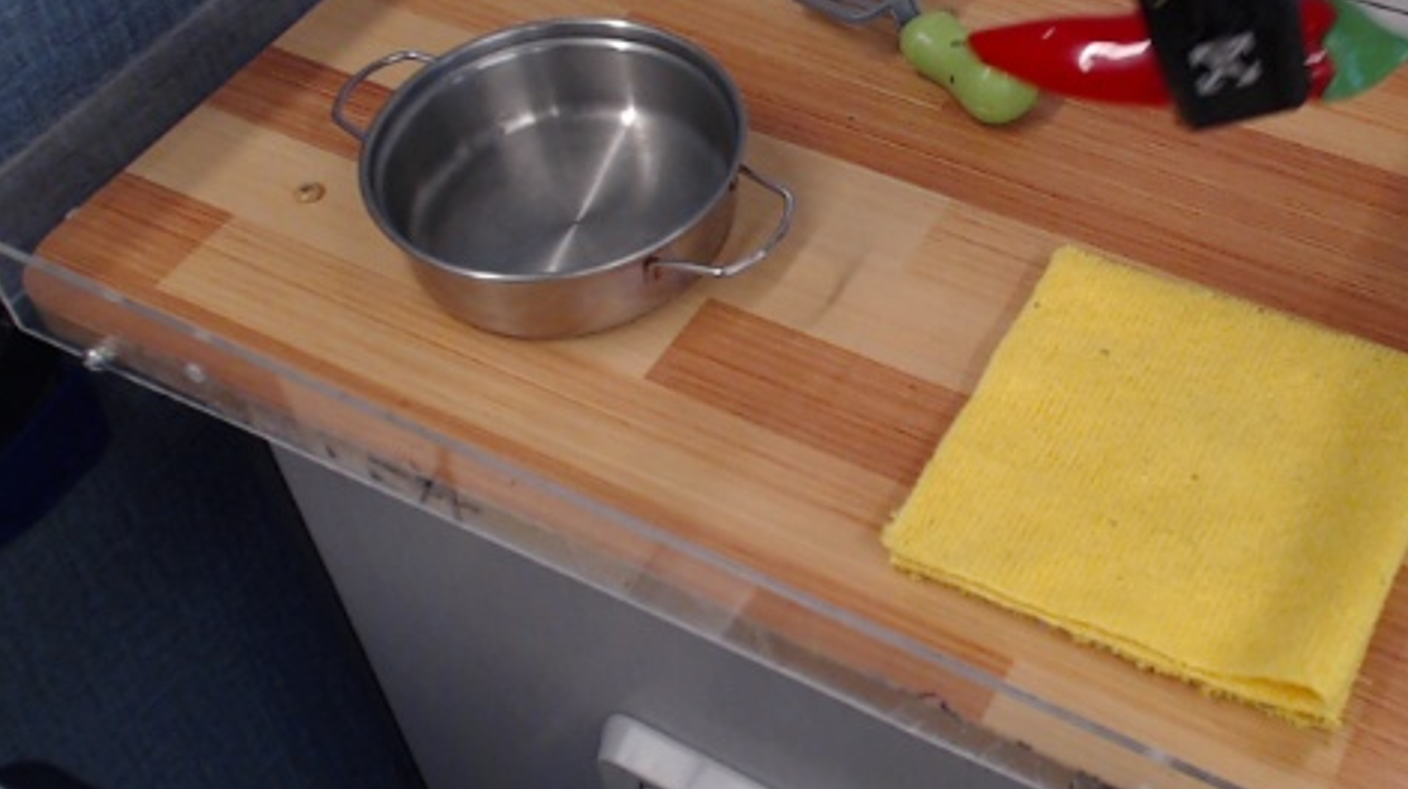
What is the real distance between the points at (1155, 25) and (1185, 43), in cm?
0.7
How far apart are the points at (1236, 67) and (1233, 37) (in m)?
0.007
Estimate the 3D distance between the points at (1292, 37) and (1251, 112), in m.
0.028
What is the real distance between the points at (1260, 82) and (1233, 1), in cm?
4.9
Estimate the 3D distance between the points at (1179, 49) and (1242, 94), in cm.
2.6
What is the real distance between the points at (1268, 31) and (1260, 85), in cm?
1.4
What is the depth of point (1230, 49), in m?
0.316
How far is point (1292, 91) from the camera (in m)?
0.356
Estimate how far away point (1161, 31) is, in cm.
33.7
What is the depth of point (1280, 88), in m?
0.360
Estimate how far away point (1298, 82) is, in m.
0.351
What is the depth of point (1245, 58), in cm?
31.7
